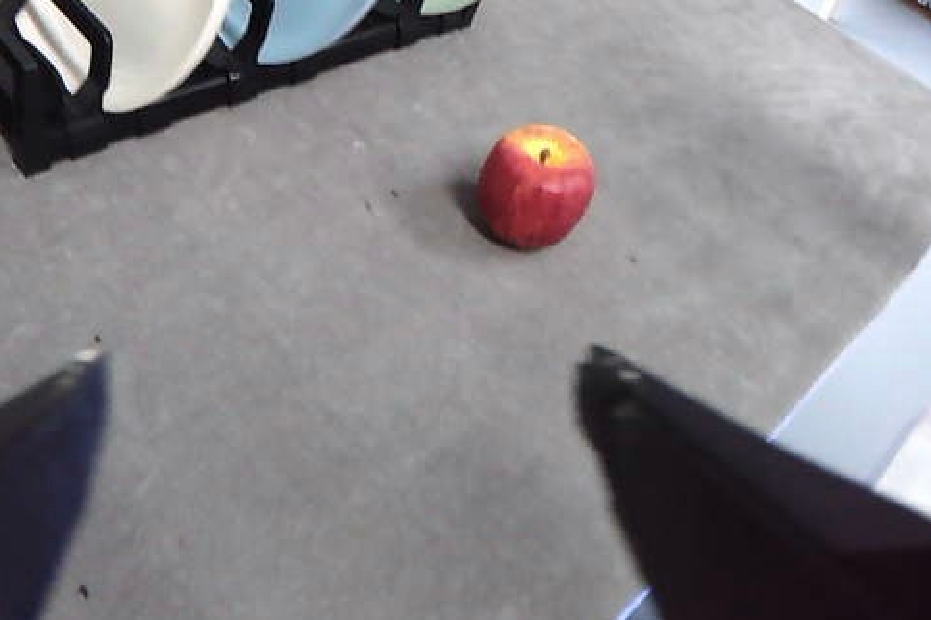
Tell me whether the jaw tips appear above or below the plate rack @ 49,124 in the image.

In the image, the jaw tips are below the plate rack @ 49,124.

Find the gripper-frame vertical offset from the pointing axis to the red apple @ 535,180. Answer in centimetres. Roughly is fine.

In gripper coordinates, the vertical correction needed to align with the red apple @ 535,180 is 10 centimetres down.

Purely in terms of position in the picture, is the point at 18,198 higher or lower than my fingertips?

The point at 18,198 is higher in the picture.

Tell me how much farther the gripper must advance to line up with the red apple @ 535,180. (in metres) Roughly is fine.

Roughly 0.38 metres ahead of the tips.

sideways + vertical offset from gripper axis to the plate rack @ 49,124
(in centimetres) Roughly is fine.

The gripper should go 17 centimetres to the left and 6 centimetres down.

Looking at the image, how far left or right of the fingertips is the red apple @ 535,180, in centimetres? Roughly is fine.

Best guess: 11 centimetres to the right.

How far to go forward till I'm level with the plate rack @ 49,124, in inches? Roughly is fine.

Around 15 inches forward.

